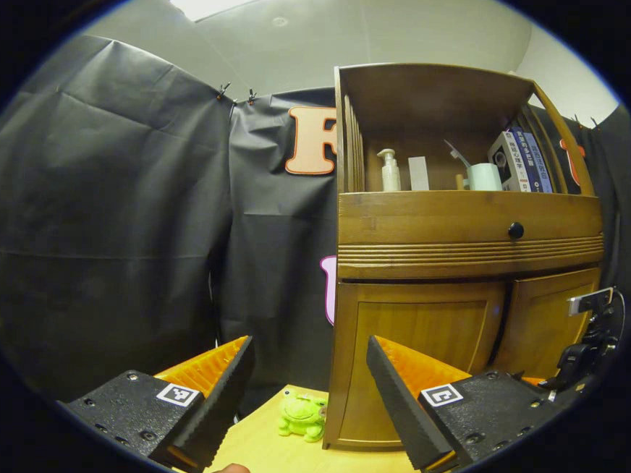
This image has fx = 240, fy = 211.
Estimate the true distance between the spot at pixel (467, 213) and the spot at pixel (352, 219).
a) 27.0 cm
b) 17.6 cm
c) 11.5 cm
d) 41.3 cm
b)

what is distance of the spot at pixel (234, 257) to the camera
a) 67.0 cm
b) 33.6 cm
a)

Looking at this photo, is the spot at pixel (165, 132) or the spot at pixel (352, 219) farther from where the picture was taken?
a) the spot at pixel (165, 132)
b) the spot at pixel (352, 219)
a)

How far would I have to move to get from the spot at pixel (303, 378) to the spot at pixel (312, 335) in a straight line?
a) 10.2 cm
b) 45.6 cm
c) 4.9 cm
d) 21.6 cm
d)

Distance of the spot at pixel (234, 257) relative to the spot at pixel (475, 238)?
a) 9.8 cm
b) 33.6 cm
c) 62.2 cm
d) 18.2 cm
c)

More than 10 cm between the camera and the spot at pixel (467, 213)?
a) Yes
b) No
a)

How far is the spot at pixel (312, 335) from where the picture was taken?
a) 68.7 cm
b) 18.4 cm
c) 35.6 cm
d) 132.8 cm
a)

